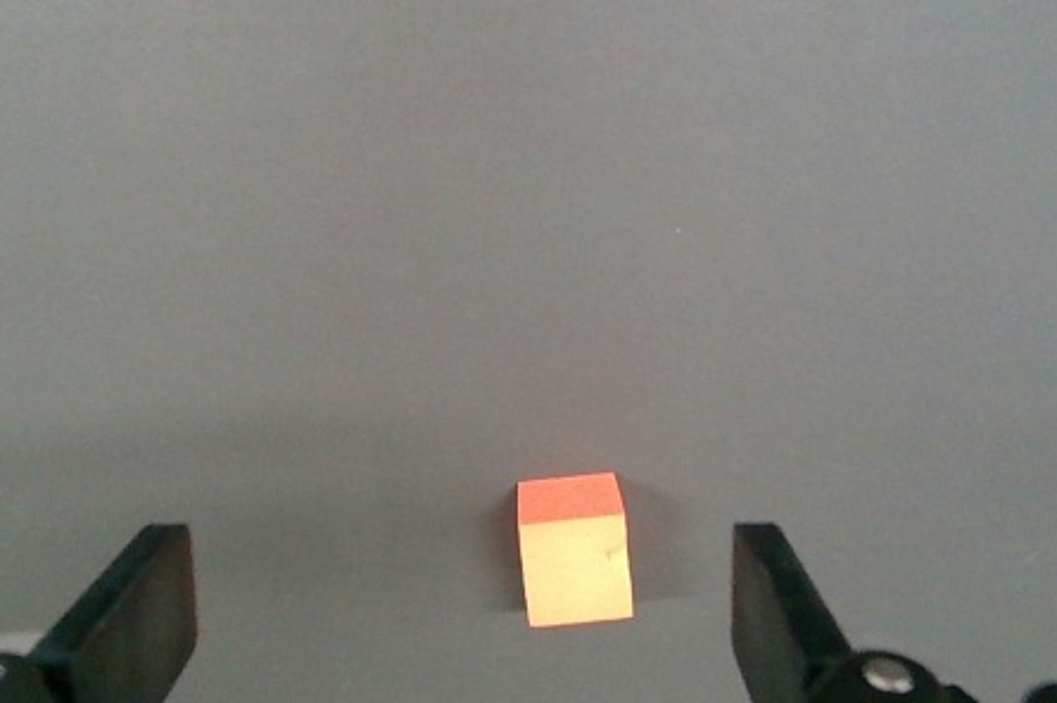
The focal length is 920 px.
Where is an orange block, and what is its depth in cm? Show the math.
Location: (576, 561)
Endpoints: (567, 478), (581, 620)
Span in the image = sqrt((581 - 567)^2 + (620 - 478)^2) = 143 px
True span ≈ 8.0 cm
Depth = focal length * true span / span in the image = 920 * 8.0 / 143 = 51.5 cm
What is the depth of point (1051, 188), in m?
0.549
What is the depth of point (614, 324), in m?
0.563
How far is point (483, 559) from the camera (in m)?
0.583
